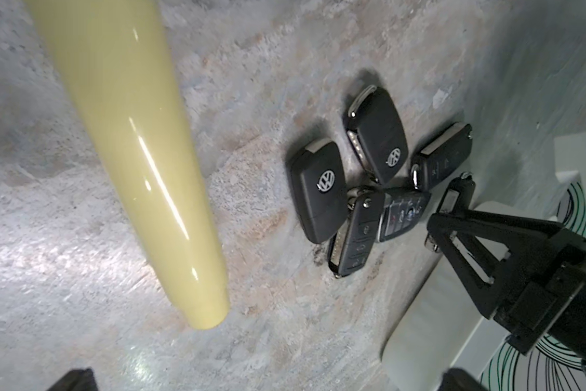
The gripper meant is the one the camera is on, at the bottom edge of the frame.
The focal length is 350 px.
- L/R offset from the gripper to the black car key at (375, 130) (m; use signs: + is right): 0.07
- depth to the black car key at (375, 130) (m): 0.21
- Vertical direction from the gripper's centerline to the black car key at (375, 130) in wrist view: up
